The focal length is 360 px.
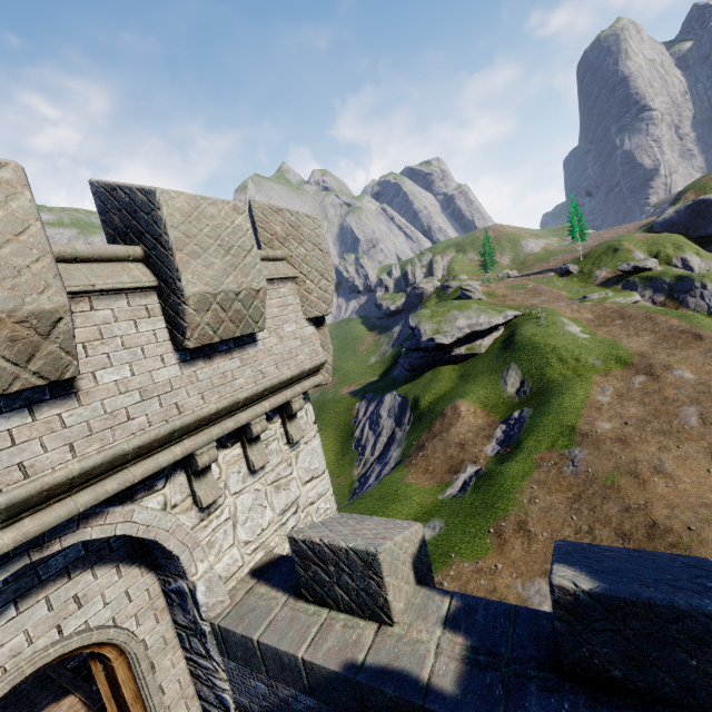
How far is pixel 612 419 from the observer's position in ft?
82.4

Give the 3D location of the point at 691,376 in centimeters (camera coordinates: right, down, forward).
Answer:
(2500, 153, 2653)

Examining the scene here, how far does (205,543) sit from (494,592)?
18.1m

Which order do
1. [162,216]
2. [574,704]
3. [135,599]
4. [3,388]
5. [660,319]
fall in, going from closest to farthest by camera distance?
[3,388] → [574,704] → [162,216] → [135,599] → [660,319]

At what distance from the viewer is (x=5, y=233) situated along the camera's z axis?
2.74 m

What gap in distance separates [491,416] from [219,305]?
33.5 m

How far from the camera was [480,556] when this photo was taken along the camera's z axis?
20.1m

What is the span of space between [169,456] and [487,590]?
63.8 ft

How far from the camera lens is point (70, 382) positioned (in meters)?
3.43

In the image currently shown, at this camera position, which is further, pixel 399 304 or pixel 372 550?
pixel 399 304

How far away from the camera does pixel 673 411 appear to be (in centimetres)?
2402

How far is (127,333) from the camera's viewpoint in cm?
393

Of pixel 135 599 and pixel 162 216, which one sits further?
pixel 135 599

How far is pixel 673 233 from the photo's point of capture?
5619cm

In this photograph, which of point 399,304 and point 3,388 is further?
point 399,304

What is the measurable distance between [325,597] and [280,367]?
3.34 metres

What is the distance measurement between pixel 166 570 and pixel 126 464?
6.69 ft

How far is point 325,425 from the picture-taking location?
54438 millimetres

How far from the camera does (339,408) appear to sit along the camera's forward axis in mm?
55062

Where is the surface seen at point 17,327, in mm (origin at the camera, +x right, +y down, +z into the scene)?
(-2648, -222, 2783)

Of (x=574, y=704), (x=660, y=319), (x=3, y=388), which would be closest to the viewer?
(x=3, y=388)

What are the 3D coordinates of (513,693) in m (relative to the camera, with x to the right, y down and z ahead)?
(1.40, 3.01, 3.17)

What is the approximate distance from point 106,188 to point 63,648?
17.4 ft
